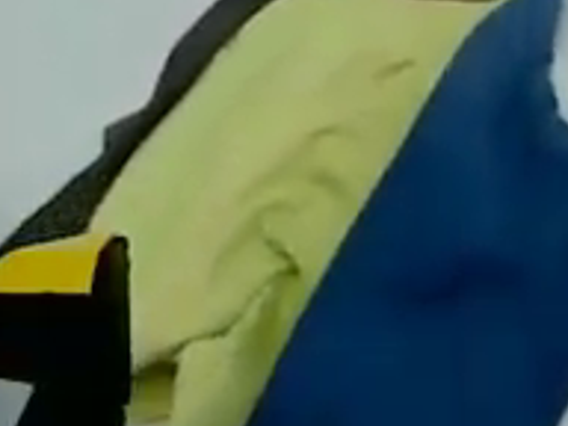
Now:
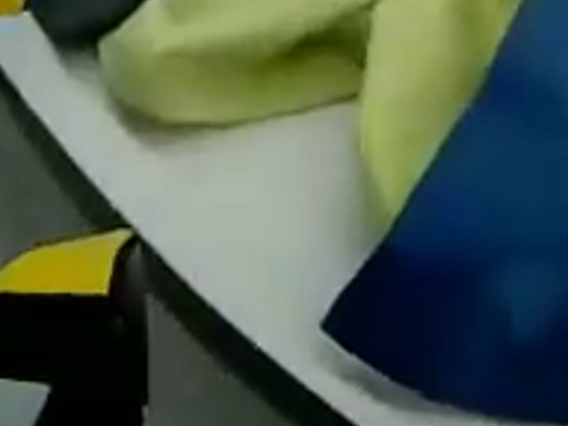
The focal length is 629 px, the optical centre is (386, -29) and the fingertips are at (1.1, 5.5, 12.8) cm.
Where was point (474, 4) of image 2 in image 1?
[264, 338]
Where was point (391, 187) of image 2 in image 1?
out of view
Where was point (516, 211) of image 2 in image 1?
out of view
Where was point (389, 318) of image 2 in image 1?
out of view
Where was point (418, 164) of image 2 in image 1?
out of view
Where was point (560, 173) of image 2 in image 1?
out of view
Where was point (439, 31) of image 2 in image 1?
[230, 366]
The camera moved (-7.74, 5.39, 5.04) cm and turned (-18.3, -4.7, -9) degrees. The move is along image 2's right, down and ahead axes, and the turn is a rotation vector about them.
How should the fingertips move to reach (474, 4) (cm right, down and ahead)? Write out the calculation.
Same point in image 1: (264, 338)
Lens distortion: too large to triangulate
Depth ~ 21.3 cm
Right of the camera = (x - centre x) * depth / focal length = (474 - 386) * 21.3 / 629 = 3.0 cm
Down from the camera = (y - centre y) * depth / focal length = (4 - (-29)) * 21.3 / 629 = 1.1 cm
Offset = (right, down, depth) - fingertips = (3.0, 1.1, 21.3) - (1.1, 5.5, 12.8) = (1.9, -4.4, 8.5) cm
Between the fingers? no
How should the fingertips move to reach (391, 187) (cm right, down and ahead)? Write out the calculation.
Same point in image 1: out of view, so can't triangulate
Depth ~ 16.8 cm
Right of the camera ~ 0.1 cm
Down from the camera ~ 6.0 cm
Offset = (right, down, depth) - fingertips = (0.1, 6.0, 16.8) - (1.1, 5.5, 12.8) = (-1.0, 0.5, 4.0) cm
Between the fingers? no
